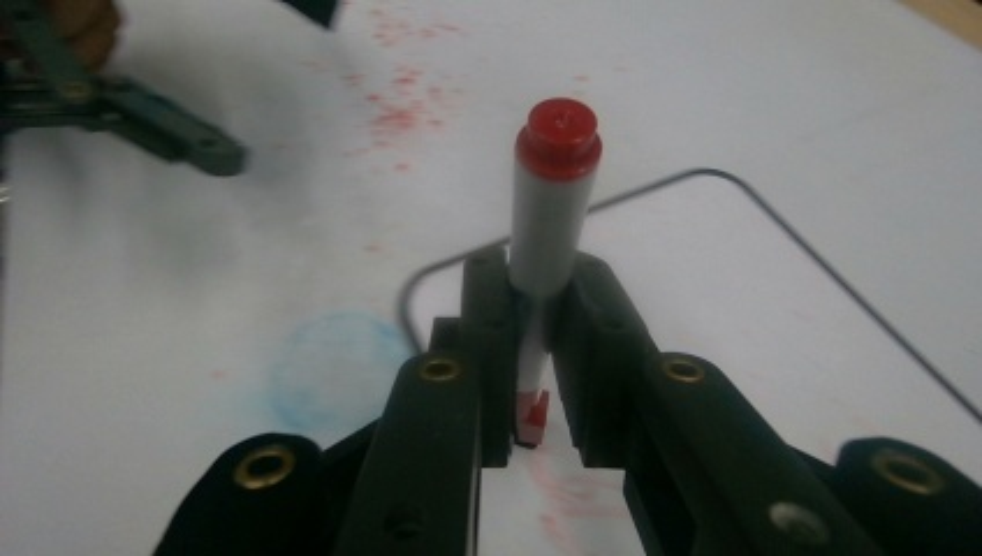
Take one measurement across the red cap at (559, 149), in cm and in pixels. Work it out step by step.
Actual size ≈ 1.2 cm
Endpoints: (559, 98), (559, 179)
Size in pixels = 179 − 98 = 81 px
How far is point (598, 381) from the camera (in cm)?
7.7
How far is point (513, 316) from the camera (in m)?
0.084
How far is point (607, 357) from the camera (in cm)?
7.6
